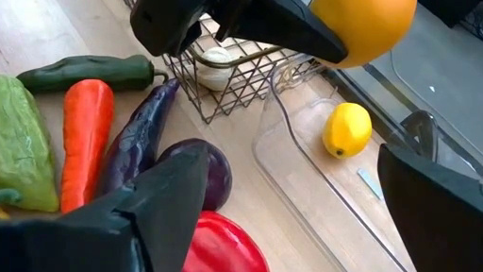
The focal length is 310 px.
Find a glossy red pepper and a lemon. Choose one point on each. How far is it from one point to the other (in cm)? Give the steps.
Glossy red pepper: at (224, 256), depth ≈ 20.6 cm
Lemon: at (346, 133), depth ≈ 33.2 cm
Difference in the image plane ≈ 13.6 cm
Depth difference = 33.2 − 20.6 = 12.6 cm
Total distance = √(difference in the image plane² + depth difference²) = √(13.6² + 12.6²) = 18.5 cm
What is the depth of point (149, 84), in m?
0.33
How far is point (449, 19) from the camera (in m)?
2.29
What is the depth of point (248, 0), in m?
0.18
